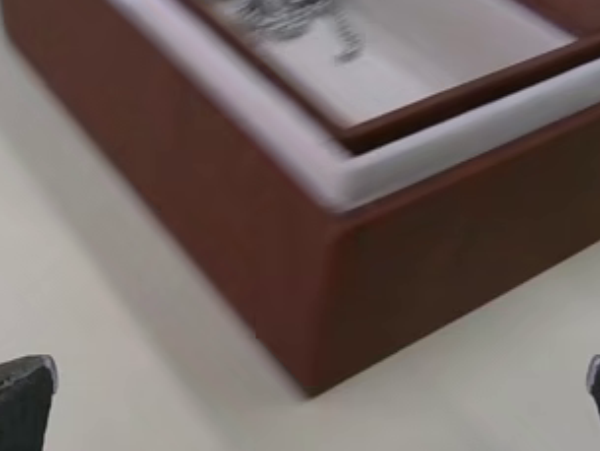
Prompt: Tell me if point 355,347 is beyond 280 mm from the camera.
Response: no

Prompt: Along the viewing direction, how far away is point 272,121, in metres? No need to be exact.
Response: Maybe 0.14 m.

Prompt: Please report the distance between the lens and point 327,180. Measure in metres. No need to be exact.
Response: Roughly 0.13 m.

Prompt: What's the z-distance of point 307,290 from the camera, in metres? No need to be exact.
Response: Looks like 0.14 m.

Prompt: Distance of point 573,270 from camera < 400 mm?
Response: yes

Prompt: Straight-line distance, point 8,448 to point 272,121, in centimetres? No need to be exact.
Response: The distance is about 8 cm.

